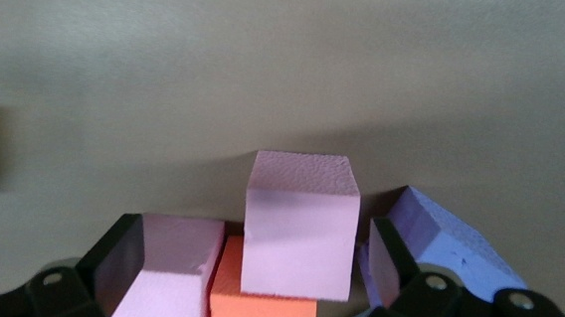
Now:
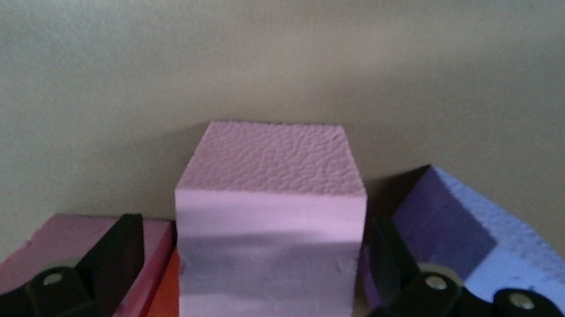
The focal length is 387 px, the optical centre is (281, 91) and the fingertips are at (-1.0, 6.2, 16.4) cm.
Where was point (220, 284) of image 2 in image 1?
[269, 252]
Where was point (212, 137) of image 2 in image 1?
[261, 160]
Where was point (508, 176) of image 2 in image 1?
[463, 195]
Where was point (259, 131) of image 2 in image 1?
[291, 158]
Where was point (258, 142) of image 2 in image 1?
[292, 164]
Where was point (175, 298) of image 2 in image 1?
[238, 264]
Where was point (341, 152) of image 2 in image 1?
[346, 172]
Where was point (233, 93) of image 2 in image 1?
[274, 131]
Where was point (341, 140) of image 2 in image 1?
[346, 165]
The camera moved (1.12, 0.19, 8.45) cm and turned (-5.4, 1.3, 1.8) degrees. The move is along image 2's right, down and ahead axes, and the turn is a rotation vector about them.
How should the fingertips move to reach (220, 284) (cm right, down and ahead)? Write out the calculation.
Same point in image 1: (269, 252)
Lens distortion: small
Without the rotation = (269, 252) rotated by (5.4, -1.3, -1.8) degrees = (265, 211)
Parallax in y = 211 − 284 = -73 px
Pixels from centre = 211 − 91 = 120 px
Depth = (focal length × move down − pixels from centre × move ahead) ÷ parallax = (387 × 0.19 − 120 × 8.45) ÷ (-73) = (73.53 − 1014) ÷ (-73) = -940.47 ÷ (-73) = 12.9 cm
Right of the camera = (x − centre x) × depth ÷ focal length = (220 − 281) × 12.9 ÷ 387 = -2.0 cm
Down from the camera = (y − centre y) × depth ÷ focal length = (284 − 91) × 12.9 ÷ 387 = 6.4 cm
Offset = (right, down, depth) − fingertips = (-2.0, 6.4, 12.9) − (-1.0, 6.2, 16.4) = (-1.0, 0.2, -3.5) cm
Between the fingers? maybe
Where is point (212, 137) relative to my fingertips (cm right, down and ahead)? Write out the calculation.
Same point in image 1: (261, 160)
Lens distortion: small
Without the rotation = (261, 160) rotated by (5.4, -1.3, -1.8) degrees = (254, 124)
Parallax in x = 254 − 212 = 42 px
Pixels from centre = 254 − 281 = -27 px
Depth = (focal length × move right − pixels from centre × move ahead) ÷ parallax = (387 × 1.12 − (-27) × 8.45) ÷ 42 = (433.44 − (-228.15)) ÷ 42 = 661.59 ÷ 42 = 15.8 cm
Right of the camera = (x − centre x) × depth ÷ focal length = (212 − 281) × 15.8 ÷ 387 = -2.8 cm
Down from the camera = (y − centre y) × depth ÷ focal length = (137 − 91) × 15.8 ÷ 387 = 1.9 cm
Offset = (right, down, depth) − fingertips = (-2.8, 1.9, 15.8) − (-1.0, 6.2, 16.4) = (-1.8, -4.3, -0.6) cm
Between the fingers? no
